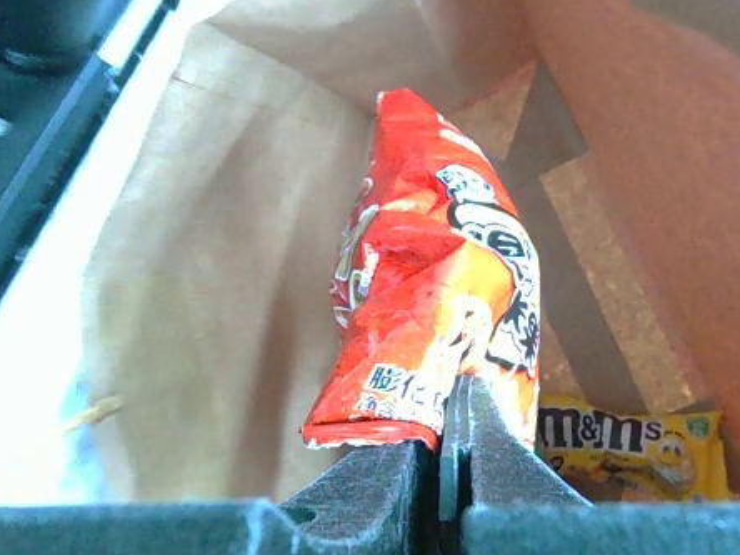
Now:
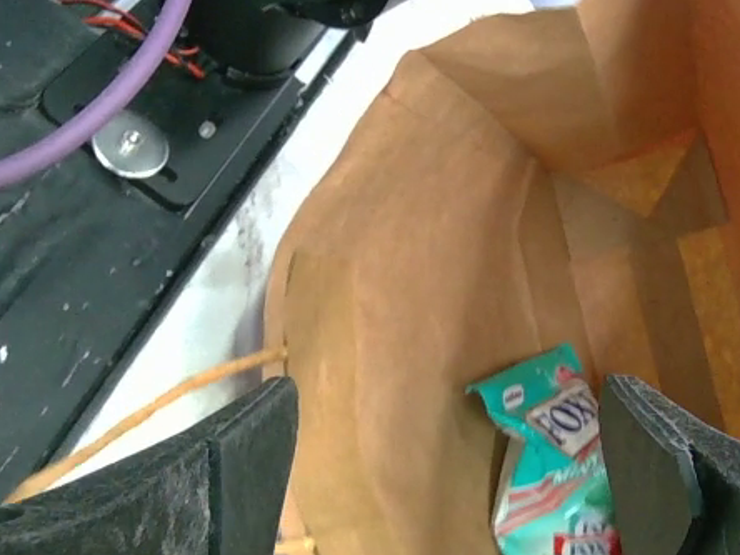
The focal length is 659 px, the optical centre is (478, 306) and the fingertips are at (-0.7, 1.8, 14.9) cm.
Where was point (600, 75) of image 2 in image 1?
[422, 11]
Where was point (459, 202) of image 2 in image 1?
[296, 185]
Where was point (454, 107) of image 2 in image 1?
[264, 79]
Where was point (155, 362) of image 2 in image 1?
out of view
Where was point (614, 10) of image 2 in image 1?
out of view
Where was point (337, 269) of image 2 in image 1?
[164, 289]
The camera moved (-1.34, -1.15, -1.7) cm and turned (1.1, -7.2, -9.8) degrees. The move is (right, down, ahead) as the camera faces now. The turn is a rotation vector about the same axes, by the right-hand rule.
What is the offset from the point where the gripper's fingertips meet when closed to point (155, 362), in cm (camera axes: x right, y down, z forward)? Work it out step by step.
In image 1: out of view, so can't triangulate
Depth: about 25.9 cm
Right of the camera = (x - centre x) * depth / focal length = (155 - 478) * 25.9 / 659 = -12.7 cm
Down from the camera = (y - centre y) * depth / focal length = (362 - 306) * 25.9 / 659 = 2.2 cm
Offset = (right, down, depth) - fingertips = (-12.7, 2.2, 25.9) - (-0.7, 1.8, 14.9) = (-12.0, 0.4, 11.0) cm
Between the fingers? no
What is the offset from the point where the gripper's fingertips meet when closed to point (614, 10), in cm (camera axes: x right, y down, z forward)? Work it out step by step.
In image 1: out of view, so can't triangulate
Depth: about 26.4 cm
Right of the camera: about 5.5 cm
Down from the camera: about -12.0 cm
Offset = (right, down, depth) - fingertips = (5.5, -12.0, 26.4) - (-0.7, 1.8, 14.9) = (6.2, -13.8, 11.5) cm
Between the fingers? no
